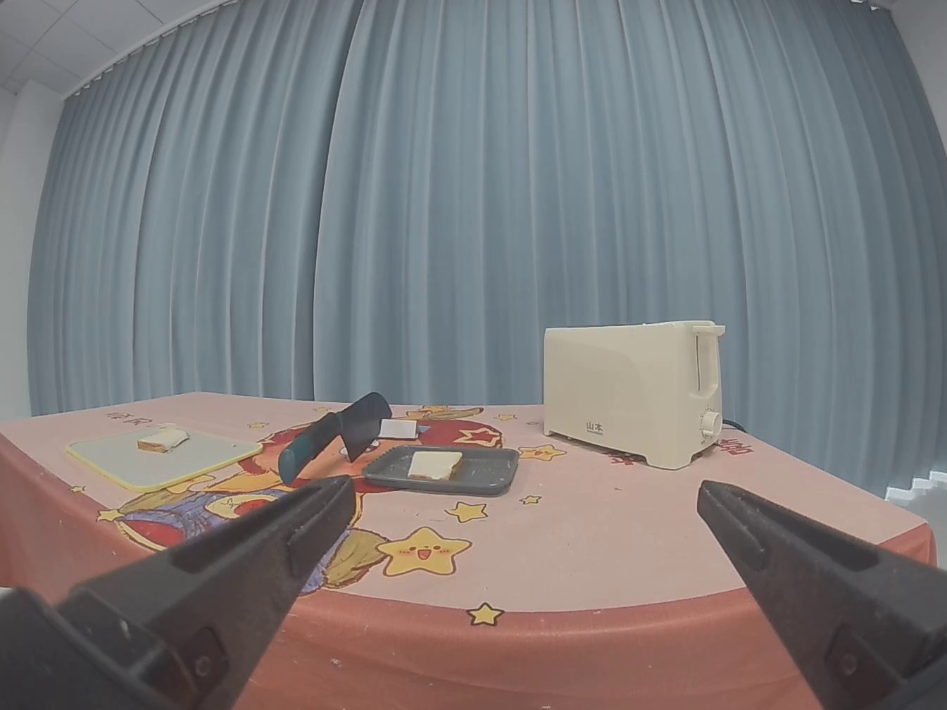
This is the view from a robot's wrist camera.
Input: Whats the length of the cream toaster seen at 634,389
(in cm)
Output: About 23.8 cm.
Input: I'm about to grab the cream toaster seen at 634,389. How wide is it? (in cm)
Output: I'd estimate 14.9 cm.
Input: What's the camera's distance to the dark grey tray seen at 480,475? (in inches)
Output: Close to 14.3 in.
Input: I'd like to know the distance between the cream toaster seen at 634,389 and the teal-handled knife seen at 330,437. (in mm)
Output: I get 338 mm.
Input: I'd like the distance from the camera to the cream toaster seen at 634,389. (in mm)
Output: Its depth is about 402 mm.
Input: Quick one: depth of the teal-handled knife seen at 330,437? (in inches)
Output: Around 14.0 in.
